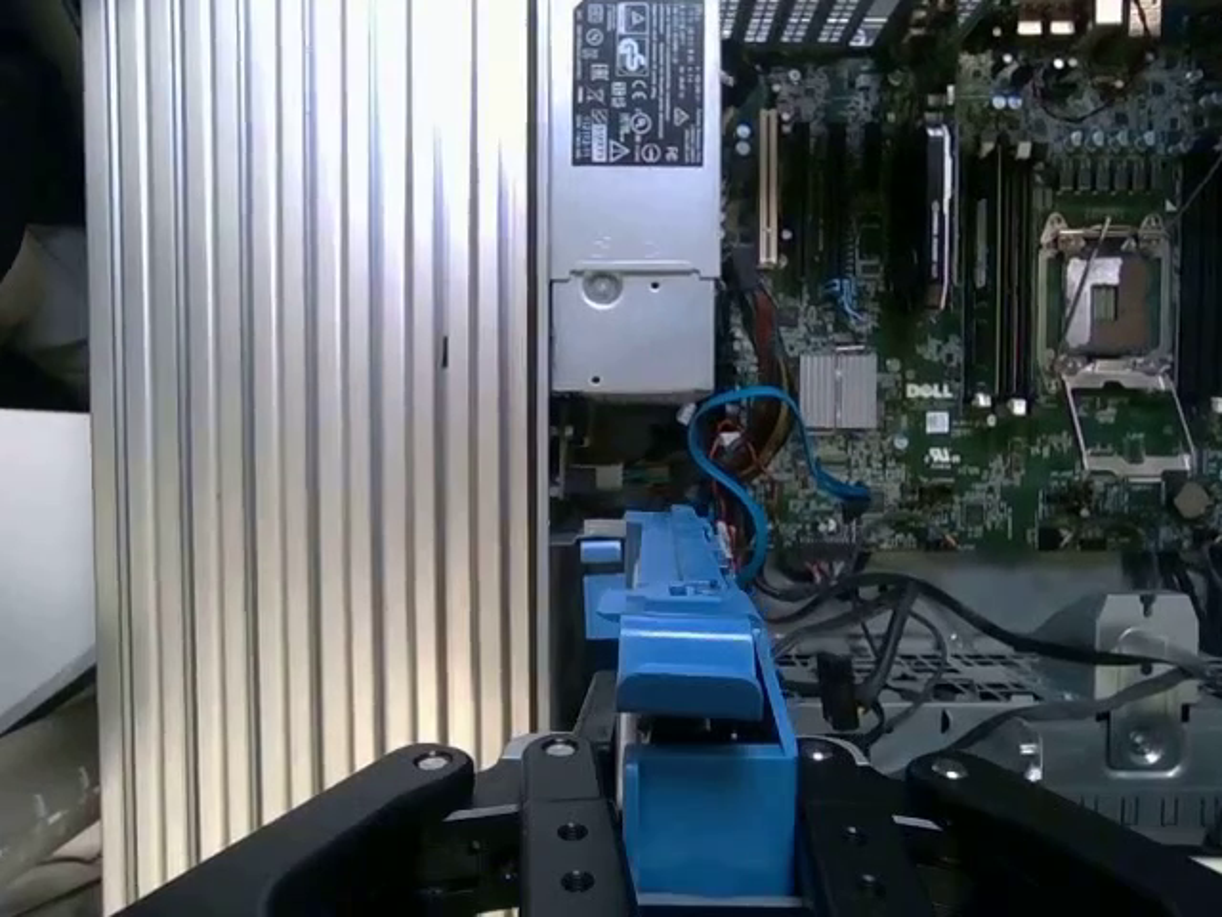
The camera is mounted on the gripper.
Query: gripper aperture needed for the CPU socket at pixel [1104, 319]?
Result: 3 inches
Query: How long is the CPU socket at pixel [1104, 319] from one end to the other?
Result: 6 inches
